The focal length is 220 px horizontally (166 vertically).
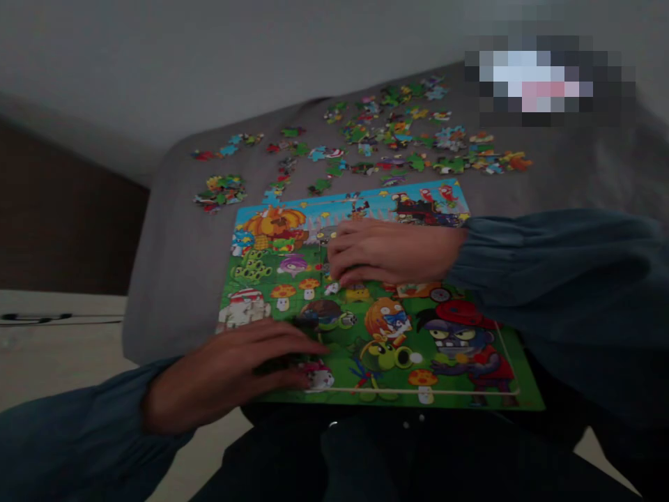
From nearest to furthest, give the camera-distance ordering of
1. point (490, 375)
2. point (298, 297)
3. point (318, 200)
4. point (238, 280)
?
point (490, 375) < point (298, 297) < point (238, 280) < point (318, 200)

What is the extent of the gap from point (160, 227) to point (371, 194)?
1.064 feet

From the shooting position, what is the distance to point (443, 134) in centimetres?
29.4

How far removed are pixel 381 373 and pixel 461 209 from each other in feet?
0.788

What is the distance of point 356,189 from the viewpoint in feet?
0.982

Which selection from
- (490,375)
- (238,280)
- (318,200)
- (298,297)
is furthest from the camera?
(318,200)

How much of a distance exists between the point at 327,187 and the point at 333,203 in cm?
3.7

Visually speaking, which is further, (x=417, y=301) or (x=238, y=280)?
(x=238, y=280)

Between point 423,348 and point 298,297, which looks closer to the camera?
point 423,348

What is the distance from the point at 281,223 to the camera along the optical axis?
0.306 metres

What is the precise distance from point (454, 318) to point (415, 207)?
0.554ft

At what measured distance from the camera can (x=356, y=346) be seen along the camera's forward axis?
21.4 cm

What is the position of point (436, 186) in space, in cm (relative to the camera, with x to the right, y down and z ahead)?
(12.6, -10.7, 27.1)

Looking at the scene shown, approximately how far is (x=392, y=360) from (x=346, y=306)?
7.7 centimetres

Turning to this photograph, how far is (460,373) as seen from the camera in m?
0.182

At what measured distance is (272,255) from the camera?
28.5cm

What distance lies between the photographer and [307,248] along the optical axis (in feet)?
0.911

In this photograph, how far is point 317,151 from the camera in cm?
34.4

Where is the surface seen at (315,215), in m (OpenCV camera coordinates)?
(-0.024, -0.063, 0.298)

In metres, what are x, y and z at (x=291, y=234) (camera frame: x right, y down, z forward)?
(-0.055, -0.029, 0.293)

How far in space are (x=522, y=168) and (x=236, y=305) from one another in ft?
1.307

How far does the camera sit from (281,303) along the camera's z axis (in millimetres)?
253
